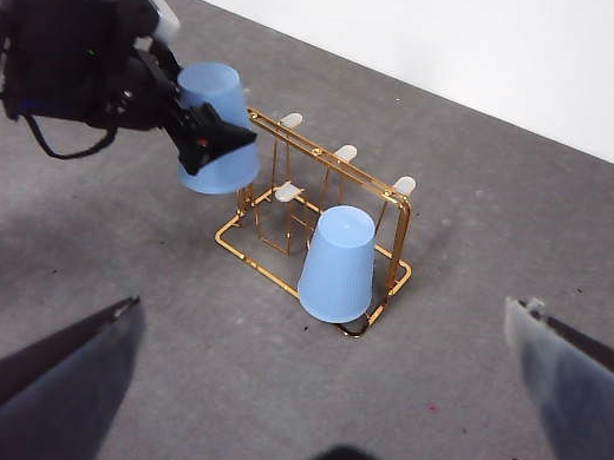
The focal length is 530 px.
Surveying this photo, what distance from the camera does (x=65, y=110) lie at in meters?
0.422

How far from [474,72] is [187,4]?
585 mm

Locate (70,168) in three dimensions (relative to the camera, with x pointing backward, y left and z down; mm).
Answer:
(-749, 323, -86)

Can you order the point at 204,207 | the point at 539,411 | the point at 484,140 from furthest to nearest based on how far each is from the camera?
the point at 484,140 → the point at 204,207 → the point at 539,411

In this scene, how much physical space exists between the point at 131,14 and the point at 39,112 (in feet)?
0.341

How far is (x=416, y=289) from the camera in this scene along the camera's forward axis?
0.645m

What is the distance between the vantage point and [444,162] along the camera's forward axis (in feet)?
2.610

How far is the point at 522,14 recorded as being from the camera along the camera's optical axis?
75.9 centimetres

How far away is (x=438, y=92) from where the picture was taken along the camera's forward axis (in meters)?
0.919

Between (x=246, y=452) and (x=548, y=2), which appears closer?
(x=246, y=452)

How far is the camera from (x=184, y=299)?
62.2 cm

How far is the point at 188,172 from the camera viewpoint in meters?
0.517

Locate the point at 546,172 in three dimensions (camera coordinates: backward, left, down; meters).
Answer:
(-0.791, -0.364, -0.087)

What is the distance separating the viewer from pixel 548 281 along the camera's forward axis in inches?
25.96

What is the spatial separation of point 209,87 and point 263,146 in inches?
13.15

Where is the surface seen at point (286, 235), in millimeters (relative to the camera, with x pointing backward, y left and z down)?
(-692, 27, 7)

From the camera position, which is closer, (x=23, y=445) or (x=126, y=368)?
(x=23, y=445)

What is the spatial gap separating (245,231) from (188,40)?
1.538 ft

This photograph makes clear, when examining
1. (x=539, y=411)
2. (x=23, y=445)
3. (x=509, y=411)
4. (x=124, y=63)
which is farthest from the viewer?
(x=509, y=411)

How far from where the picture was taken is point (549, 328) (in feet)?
0.371

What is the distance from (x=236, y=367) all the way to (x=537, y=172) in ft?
1.740

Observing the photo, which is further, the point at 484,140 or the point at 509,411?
the point at 484,140

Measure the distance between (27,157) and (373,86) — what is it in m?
0.546
